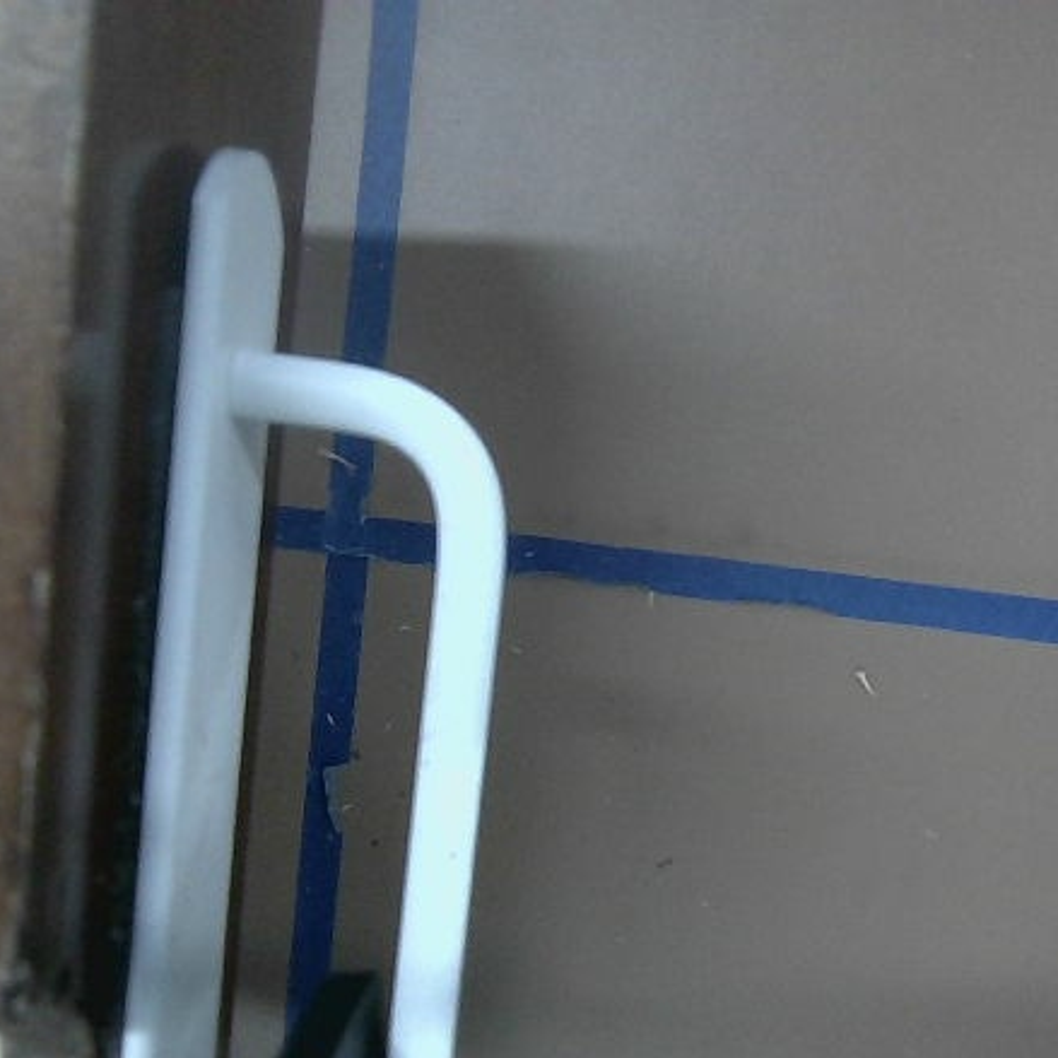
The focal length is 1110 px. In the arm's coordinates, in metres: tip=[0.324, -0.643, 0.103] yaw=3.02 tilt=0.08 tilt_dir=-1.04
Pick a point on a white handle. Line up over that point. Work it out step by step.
White handle: pixel (239, 386)
Going straight down, the gripper lands at: (712, 813)
Offset right in the image ≈ -0.051 m
Offset up in the image ≈ 0.080 m
Image right, in the arm's axes = (cos(yaw), sin(yaw)) = (cos(3.02), sin(3.02)) = (-0.993, 0.121)
Image up, in the arm's axes = (-sin(yaw), cos(yaw)) = (-0.121, -0.993)
Move = offset right · image right + offset up · image up = -0.051 · (-0.993, 0.121) + 0.080 · (-0.121, -0.993) = (0.041, -0.086) m
Goal = tip + move = (0.324, -0.643) + (0.041, -0.086) = (0.365, -0.729) m
Distance to move = √(0.041² + (-0.086)²) = 0.095 m
Already lined up (within 0.02 m)? 0.095 ≥ 0.02, so no
